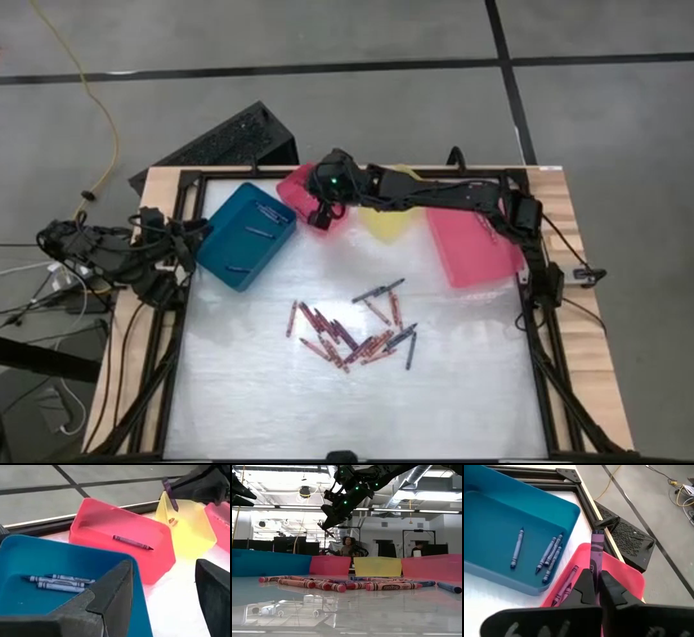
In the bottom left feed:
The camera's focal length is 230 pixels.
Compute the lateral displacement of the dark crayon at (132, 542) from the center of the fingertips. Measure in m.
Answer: 0.034 m to the left.
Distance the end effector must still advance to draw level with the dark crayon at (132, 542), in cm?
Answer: Roughly 34.8 cm.
